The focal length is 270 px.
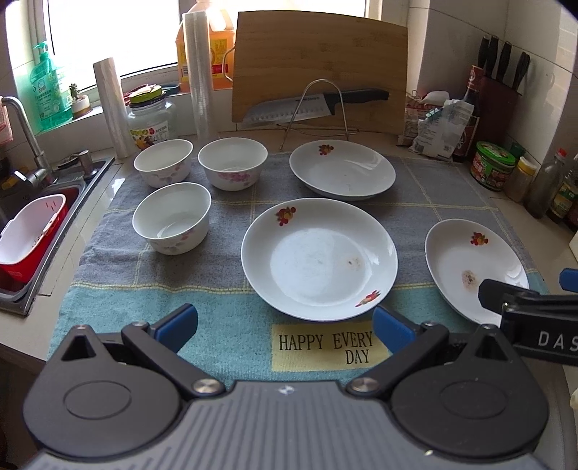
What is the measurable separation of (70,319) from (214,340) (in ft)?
0.672

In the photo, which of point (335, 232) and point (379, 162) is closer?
point (335, 232)

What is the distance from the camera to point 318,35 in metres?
0.415

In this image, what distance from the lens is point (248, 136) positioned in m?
0.562

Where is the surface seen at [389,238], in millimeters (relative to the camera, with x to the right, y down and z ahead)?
(125, -3, 314)

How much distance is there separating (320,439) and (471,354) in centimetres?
5.6

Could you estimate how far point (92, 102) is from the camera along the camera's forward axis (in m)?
0.562

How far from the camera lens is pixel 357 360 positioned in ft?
0.803

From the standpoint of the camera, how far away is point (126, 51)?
52.2cm

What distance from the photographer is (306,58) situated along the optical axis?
1.439 feet

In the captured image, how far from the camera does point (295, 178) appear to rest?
0.448 meters

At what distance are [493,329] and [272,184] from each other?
398mm

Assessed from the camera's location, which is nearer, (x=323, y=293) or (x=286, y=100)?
(x=323, y=293)

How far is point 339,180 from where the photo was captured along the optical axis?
44.5 centimetres

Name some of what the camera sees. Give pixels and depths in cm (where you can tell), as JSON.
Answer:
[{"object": "cutting board", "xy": [320, 69], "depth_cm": 44.7}, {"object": "wire rack", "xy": [344, 111]}, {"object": "sink", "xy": [73, 191], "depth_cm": 45.3}]

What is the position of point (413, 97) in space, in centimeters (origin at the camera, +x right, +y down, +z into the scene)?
(29.7, -33.7, 51.7)

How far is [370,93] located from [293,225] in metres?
0.314
